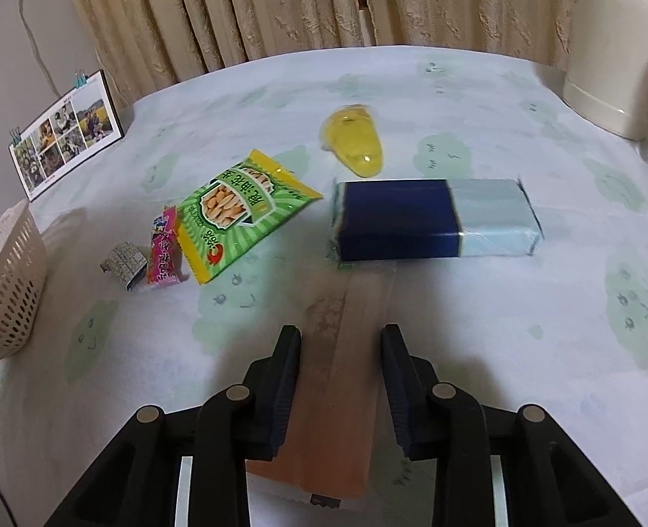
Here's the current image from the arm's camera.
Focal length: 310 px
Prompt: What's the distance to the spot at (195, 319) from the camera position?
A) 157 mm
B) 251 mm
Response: A

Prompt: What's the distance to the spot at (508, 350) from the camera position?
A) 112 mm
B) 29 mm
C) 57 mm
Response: A

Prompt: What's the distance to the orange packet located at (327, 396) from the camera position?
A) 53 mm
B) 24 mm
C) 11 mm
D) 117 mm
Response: D

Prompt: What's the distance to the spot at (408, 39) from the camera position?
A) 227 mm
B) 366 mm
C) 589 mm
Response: C

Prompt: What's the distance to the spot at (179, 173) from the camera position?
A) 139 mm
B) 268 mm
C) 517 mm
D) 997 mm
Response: B

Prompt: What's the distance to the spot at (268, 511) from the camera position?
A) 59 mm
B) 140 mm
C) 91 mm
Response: C

